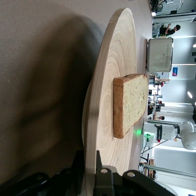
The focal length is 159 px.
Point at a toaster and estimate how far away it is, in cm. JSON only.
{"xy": [159, 54], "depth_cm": 113.9}
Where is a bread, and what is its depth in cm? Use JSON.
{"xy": [130, 104], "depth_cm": 28.8}
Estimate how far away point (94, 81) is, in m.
0.13
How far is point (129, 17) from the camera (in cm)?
23.4
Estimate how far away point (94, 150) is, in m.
0.12
